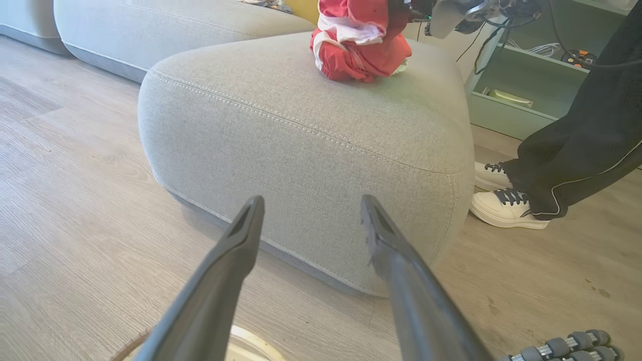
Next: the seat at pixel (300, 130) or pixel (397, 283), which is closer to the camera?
pixel (397, 283)
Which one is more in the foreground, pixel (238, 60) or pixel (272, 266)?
pixel (238, 60)
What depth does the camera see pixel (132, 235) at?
51.5 centimeters
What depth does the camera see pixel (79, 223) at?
51.5 centimeters
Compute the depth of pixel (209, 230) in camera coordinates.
56.2 centimeters
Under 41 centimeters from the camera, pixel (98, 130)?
no
